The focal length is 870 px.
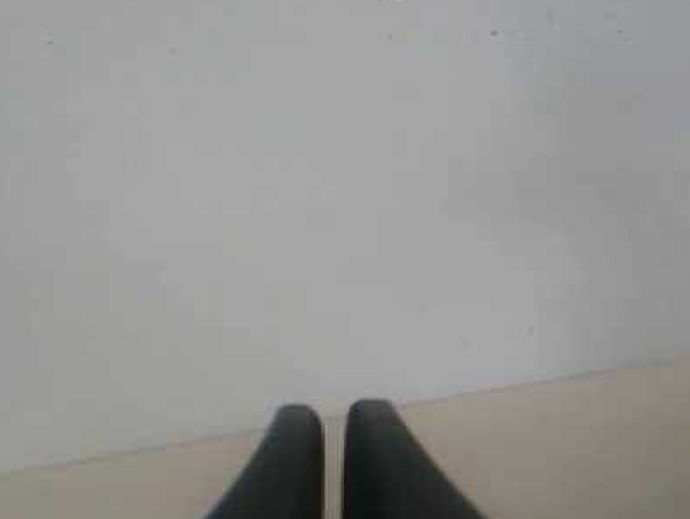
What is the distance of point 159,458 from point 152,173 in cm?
22.9

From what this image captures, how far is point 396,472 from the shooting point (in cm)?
9.4

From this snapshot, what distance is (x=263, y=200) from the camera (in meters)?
0.65

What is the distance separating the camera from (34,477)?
700 millimetres

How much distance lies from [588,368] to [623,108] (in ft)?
0.67

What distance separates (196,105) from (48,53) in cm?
10.8

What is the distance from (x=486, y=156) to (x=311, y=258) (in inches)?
5.99

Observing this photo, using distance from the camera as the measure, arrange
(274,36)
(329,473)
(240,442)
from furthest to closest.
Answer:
(240,442) > (274,36) > (329,473)

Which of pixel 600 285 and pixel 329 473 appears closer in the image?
pixel 329 473

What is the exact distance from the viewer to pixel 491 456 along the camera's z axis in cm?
60.0

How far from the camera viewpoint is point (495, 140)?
644mm

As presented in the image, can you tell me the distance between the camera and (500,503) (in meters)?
0.54

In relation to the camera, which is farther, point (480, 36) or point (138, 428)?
point (138, 428)

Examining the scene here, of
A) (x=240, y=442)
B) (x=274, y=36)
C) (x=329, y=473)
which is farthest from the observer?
(x=240, y=442)

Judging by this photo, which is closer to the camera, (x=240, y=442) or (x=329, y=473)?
(x=329, y=473)

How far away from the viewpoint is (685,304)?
0.69m

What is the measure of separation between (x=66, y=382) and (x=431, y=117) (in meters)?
0.35

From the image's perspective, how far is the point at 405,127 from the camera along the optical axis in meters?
0.64

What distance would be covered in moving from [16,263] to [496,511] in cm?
39.5

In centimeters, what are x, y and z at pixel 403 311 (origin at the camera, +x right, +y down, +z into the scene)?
(4.6, 4.1, 68.2)

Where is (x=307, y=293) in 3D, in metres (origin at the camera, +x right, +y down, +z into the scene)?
(-0.029, 0.027, 0.675)

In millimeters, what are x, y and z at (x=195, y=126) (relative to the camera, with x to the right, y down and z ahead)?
(-109, -97, 634)

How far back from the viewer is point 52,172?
0.64 metres
